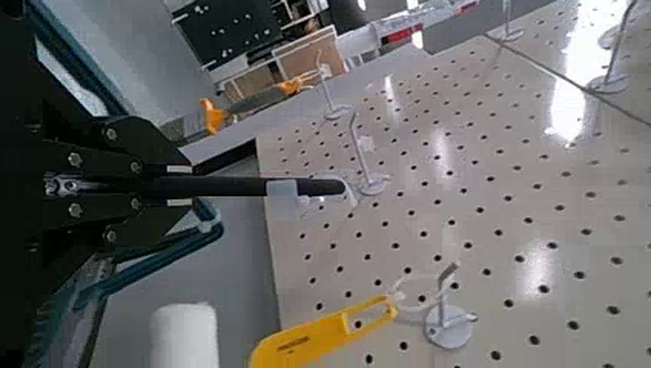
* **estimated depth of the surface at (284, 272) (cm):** 34
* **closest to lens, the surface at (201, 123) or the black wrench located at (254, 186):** black wrench located at (254, 186)
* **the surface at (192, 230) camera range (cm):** 27
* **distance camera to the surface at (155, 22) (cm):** 363
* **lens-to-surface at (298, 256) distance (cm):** 35
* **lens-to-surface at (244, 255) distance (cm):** 42
